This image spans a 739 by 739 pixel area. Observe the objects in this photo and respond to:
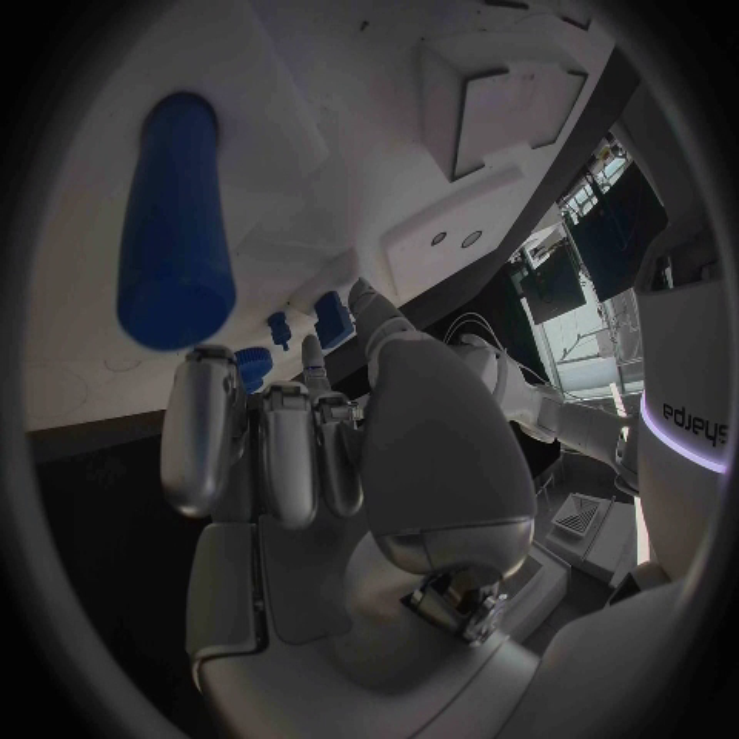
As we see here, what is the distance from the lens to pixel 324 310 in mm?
133

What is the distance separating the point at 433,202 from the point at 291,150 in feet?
0.319

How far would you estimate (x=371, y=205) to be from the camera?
3.60 inches

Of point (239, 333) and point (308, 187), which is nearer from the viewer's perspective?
point (308, 187)

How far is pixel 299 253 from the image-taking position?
9.8cm

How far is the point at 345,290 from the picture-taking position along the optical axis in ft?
0.467

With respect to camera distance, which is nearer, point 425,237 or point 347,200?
point 347,200

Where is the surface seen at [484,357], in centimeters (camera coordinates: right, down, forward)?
(17.0, -1.1, 26.5)

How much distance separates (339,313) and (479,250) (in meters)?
0.184

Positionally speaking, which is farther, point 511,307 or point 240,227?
point 511,307

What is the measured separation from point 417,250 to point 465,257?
0.330ft

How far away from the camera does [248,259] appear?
0.081m

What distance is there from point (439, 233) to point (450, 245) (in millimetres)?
33

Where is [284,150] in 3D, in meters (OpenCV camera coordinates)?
(-0.021, -0.045, 0.040)

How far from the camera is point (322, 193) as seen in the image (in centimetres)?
7.2

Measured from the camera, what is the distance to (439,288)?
30.0 centimetres

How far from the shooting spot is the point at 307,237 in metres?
0.091
